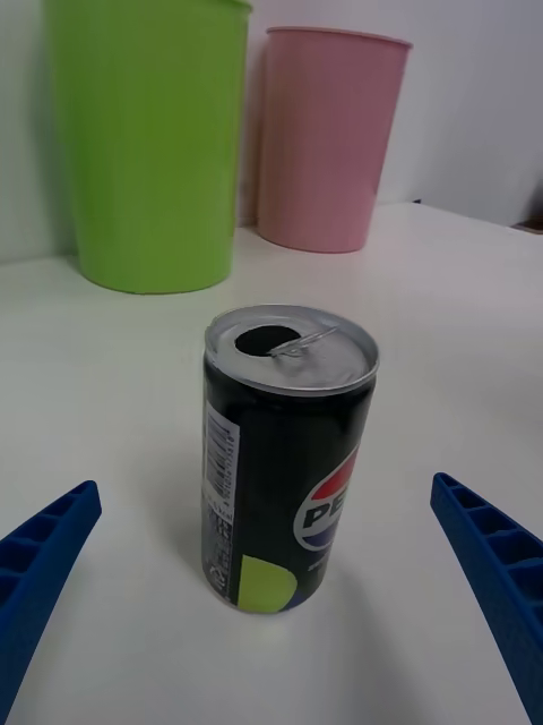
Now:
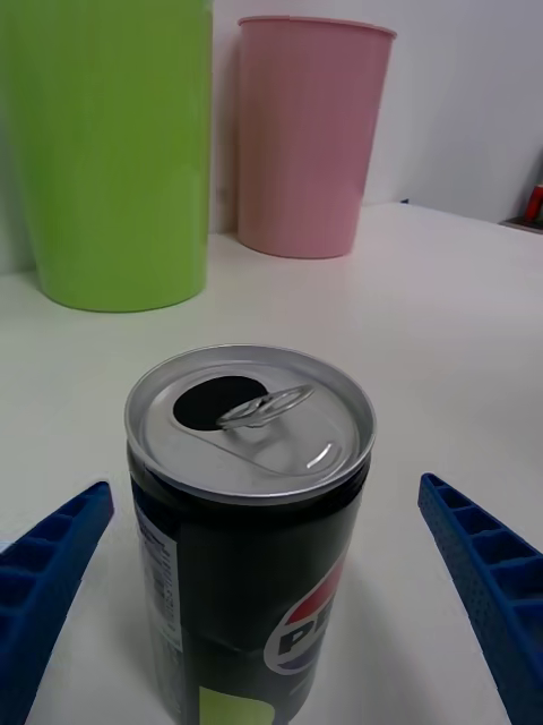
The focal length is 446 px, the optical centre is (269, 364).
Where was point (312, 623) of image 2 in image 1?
[328, 506]
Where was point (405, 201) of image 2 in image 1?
[417, 201]
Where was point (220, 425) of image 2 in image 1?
[269, 353]
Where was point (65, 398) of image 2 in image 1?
[110, 363]
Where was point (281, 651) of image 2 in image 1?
[305, 525]
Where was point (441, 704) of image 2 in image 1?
[424, 595]
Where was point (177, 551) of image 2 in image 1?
[239, 434]
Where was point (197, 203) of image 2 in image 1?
[226, 197]
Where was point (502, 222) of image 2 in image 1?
[513, 225]
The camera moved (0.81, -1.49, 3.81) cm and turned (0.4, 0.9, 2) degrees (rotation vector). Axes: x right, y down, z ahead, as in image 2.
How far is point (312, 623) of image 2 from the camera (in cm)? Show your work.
In image 1: (328, 506)
Lens distortion: small
With the camera's turn undone = (328, 506) rotated by (-0.4, -0.9, -2) degrees = (326, 507)
Disparity in y = 507 - 623 = -116 px
Pixels from centre = 507 - 364 = 143 px
Depth = (focal length · move down - pixels from centre · move ahead) / disparity = (446 · (-1.49) - 143 · 3.81) / (-116) = (-664.54 - 544.83) / (-116) = -1209.37 / (-116) = 10.4 cm
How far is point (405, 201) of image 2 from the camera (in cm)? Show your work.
In image 1: (417, 201)
Lens distortion: small
With the camera's turn undone = (417, 201) rotated by (-0.4, -0.9, -2) degrees = (403, 200)
Disparity in x = 403 - 405 = -2 px, too small to triangulate
Depth by eye ≈ 84.9 cm
